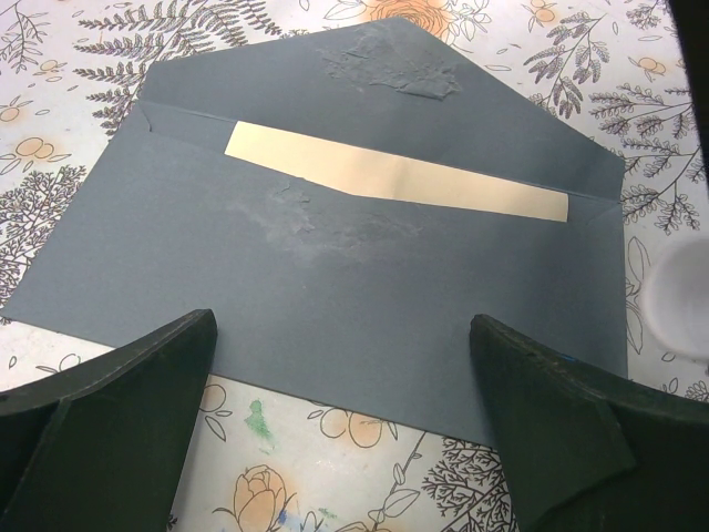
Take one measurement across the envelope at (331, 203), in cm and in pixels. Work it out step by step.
True span ≈ 22.0 cm
Edge pixels: (110, 143), (623, 283)
Span in the image = √((623 − 110)² + (283 − 143)²) = 532 px
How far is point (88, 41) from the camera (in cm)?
22.0
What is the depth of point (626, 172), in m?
0.191
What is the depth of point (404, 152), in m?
0.188
